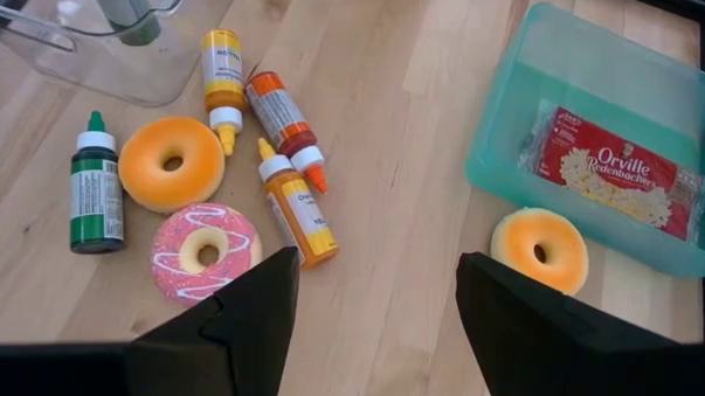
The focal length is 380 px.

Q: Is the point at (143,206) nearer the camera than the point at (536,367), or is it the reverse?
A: The point at (536,367), I think.
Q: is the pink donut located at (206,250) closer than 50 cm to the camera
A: yes
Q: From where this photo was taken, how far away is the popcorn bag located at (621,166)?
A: Maybe 38.2 cm.
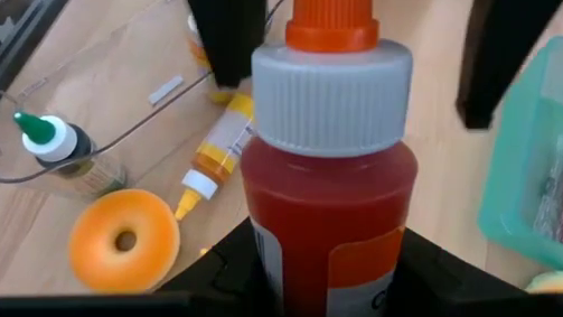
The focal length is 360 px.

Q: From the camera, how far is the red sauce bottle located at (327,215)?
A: Maybe 5.7 cm.
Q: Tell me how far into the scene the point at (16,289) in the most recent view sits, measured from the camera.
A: Around 29.1 cm.
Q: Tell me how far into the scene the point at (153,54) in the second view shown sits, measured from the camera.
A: About 37.1 cm.
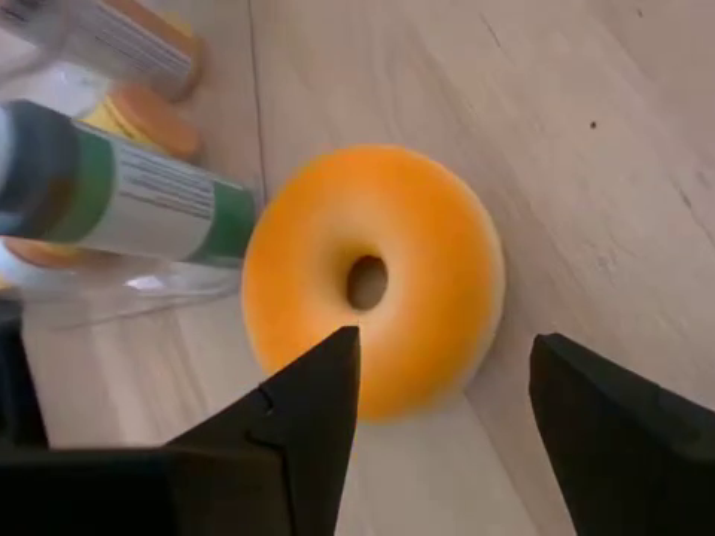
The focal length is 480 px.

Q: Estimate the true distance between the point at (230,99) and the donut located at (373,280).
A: It comes to 10.8 cm.
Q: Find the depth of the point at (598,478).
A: About 7.3 cm from the camera.
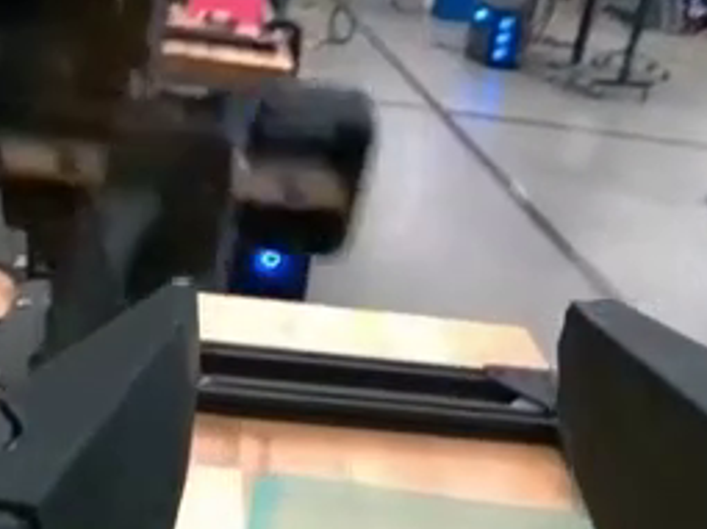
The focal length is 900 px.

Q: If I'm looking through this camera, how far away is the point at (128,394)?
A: The point at (128,394) sits about 7.7 cm away.
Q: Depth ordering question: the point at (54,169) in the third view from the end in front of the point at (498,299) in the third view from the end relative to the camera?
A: no
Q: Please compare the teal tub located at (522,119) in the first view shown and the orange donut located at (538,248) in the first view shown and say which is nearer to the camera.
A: The nearer one is the orange donut.
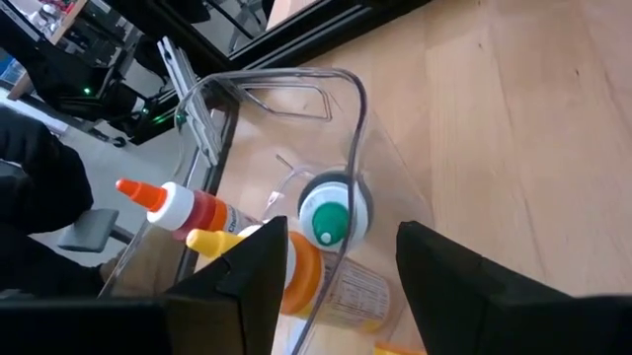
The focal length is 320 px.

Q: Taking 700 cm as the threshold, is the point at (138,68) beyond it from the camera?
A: no
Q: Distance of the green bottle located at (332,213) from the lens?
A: 12.3 cm or so.
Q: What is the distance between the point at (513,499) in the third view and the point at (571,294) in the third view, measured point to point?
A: About 6.4 cm, straight-line.
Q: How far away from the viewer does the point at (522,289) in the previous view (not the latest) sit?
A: I'd say 312.6 cm.
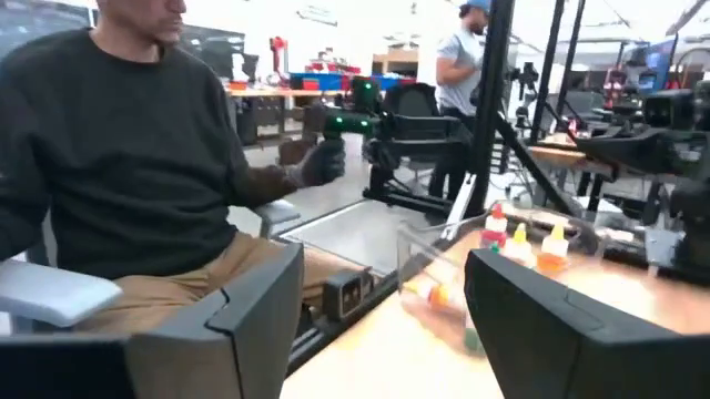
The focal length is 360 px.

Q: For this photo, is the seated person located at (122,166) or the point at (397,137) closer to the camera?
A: It looks like the seated person located at (122,166) is nearer.
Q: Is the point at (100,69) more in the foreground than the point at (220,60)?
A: yes
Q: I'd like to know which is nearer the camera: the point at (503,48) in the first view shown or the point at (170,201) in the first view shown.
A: The point at (170,201) in the first view shown is nearer the lens.
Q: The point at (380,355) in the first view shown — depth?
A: Maybe 30.8 cm.
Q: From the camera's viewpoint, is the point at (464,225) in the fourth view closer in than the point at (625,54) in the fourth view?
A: yes
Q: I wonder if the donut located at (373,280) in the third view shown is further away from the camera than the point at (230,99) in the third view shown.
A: no
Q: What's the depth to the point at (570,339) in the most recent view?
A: Somewhere near 6.1 cm.
